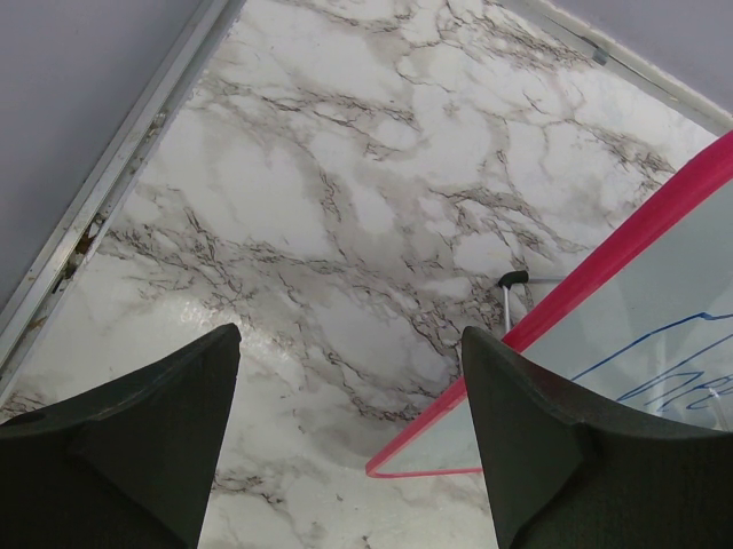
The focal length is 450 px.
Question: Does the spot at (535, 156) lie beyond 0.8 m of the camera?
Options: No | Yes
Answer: No

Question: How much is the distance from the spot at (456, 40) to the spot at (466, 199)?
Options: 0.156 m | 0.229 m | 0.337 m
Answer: 0.156 m

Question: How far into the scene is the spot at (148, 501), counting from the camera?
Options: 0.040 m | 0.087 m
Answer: 0.087 m

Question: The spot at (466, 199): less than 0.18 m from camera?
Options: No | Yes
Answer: No

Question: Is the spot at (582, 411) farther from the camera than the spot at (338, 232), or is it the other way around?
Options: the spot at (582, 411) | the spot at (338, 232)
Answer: the spot at (338, 232)

